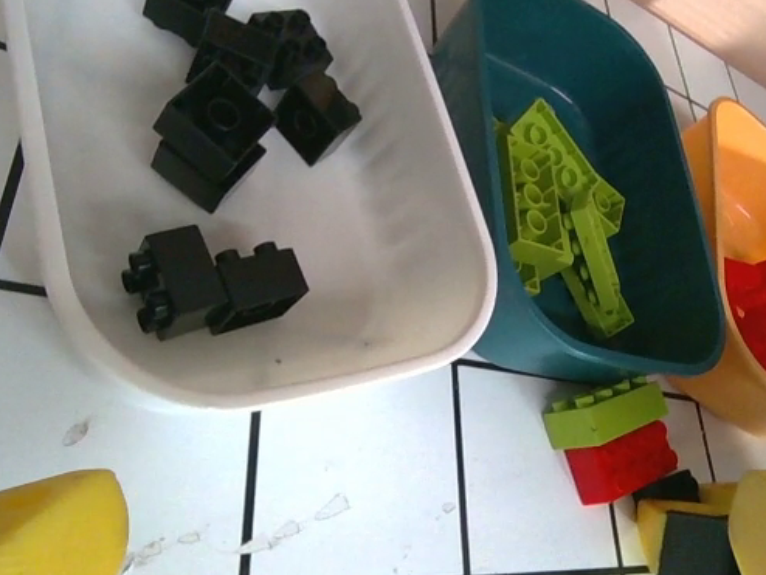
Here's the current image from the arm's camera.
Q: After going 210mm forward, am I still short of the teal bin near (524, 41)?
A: Yep
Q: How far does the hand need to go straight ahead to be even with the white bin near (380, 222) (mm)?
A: 213mm
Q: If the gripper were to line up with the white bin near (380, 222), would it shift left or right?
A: Left
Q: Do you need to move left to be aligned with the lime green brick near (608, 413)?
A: Nope
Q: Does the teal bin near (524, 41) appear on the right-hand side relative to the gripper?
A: Yep
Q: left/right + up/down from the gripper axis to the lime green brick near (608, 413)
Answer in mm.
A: Right: 94mm, down: 127mm
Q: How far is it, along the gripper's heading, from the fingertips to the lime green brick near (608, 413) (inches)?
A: 7.0in
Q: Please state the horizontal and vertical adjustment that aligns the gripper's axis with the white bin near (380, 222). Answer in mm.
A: Left: 21mm, down: 38mm
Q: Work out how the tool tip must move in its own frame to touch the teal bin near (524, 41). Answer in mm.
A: Right: 68mm, up: 32mm, forward: 364mm
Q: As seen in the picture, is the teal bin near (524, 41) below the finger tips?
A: Nope
